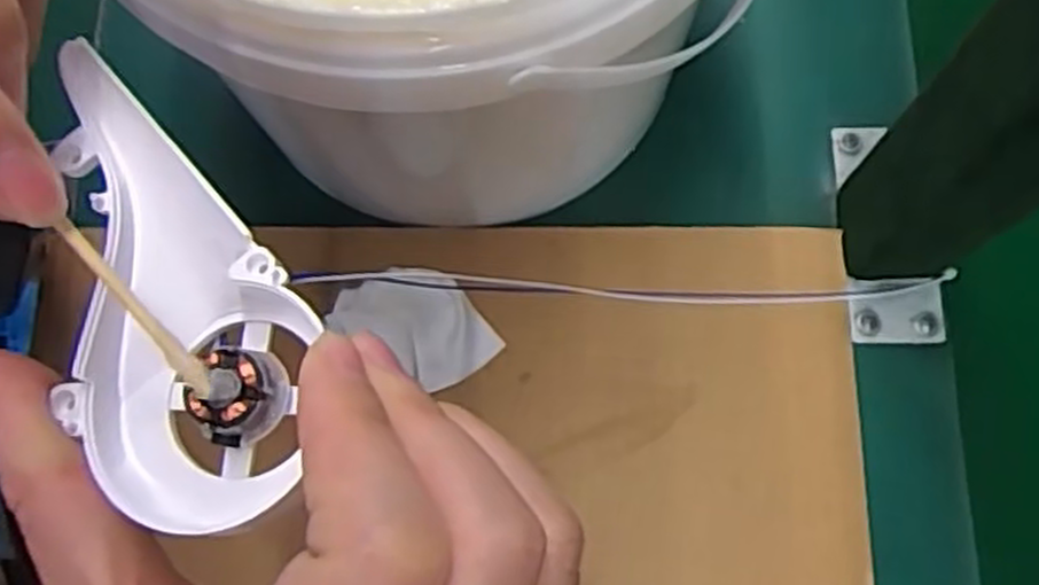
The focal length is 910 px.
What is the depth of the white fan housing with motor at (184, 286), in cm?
16.3
